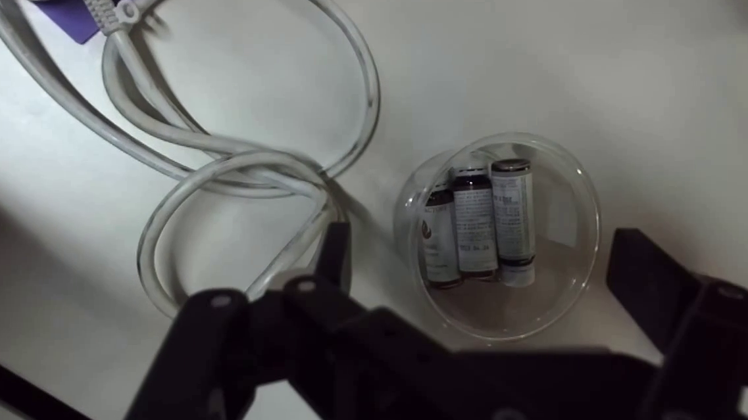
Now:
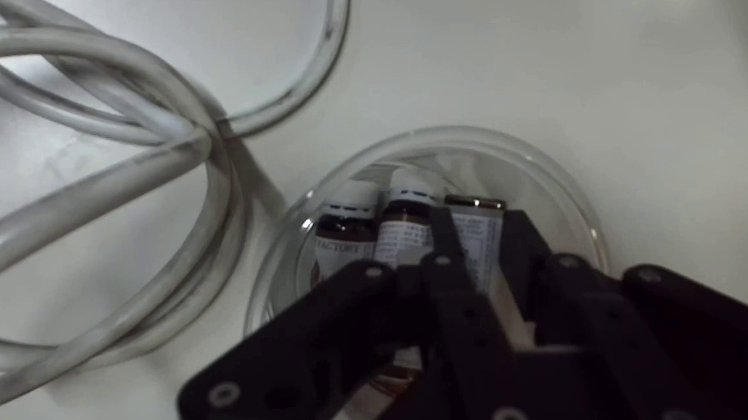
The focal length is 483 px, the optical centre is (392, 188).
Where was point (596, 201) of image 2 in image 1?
[569, 159]
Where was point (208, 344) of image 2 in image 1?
hidden
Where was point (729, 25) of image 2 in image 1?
[650, 5]
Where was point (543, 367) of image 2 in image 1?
on the gripper
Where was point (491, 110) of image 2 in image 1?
[482, 118]
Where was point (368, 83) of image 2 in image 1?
[399, 124]
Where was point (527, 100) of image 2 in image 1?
[506, 105]
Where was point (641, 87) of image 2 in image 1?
[588, 72]
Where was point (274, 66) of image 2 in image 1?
[342, 130]
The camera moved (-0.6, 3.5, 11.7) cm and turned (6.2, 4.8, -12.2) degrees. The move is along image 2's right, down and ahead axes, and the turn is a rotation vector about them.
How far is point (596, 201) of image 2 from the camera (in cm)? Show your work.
Match in image 1: (569, 159)
Lens distortion: small
Without the rotation = (569, 159) rotated by (-6.2, -4.8, 12.2) degrees = (522, 244)
Parallax in x = 522 - 596 = -74 px
Pixels from centre = 522 - 392 = 130 px
Depth = (focal length × move right - pixels from centre × move ahead) / parallax = (483 × (-0.6) - 130 × 11.7) / (-74) = (-289.8 - 1521) / (-74) = -1810.8 / (-74) = 24.5 cm
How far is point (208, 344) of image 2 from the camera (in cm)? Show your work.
Match in image 1: hidden, so can't triangulate
Estimated depth ≈ 18.9 cm
